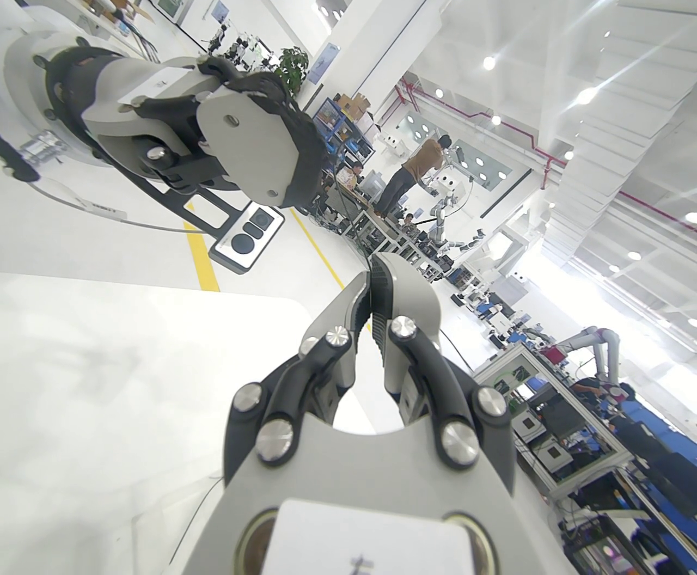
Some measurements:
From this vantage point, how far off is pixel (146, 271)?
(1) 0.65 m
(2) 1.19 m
2
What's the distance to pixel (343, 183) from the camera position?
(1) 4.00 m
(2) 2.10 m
1
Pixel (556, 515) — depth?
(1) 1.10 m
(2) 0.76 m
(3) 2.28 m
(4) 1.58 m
3
